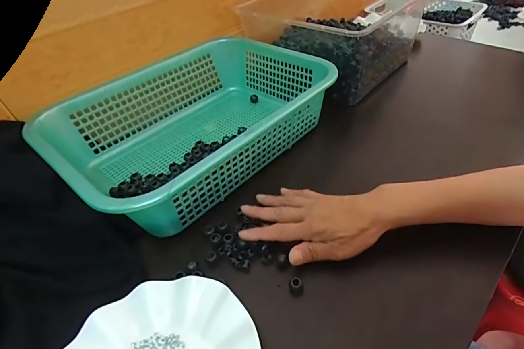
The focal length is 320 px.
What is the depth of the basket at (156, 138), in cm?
48.9
